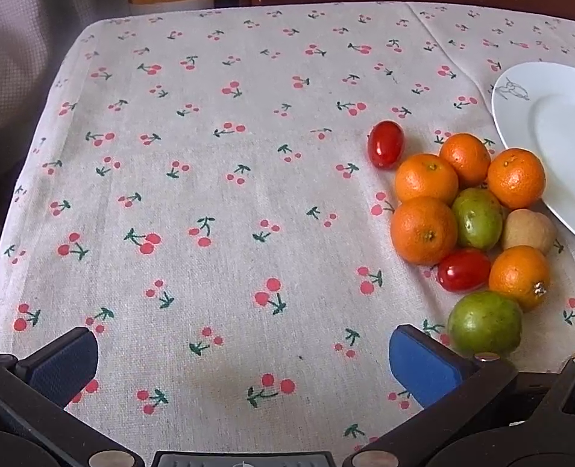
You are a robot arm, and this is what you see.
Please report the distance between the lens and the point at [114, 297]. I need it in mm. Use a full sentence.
Along the camera's viewing axis, the point at [114, 297] is 187 mm out.
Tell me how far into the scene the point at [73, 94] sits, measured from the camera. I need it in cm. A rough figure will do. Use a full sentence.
The distance from the camera to the point at [73, 94] is 27 cm.
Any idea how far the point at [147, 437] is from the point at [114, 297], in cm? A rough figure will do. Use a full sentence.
The Euclidean distance from the point at [147, 437] to the point at [114, 297] measures 7 cm.
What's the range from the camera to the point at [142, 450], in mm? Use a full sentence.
The distance between the lens and the point at [142, 450] is 148 mm.
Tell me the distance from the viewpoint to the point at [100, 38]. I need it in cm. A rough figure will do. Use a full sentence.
Relative to the camera, the point at [100, 38] sits at a depth of 31 cm.
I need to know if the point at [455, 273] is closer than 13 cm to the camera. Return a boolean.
False
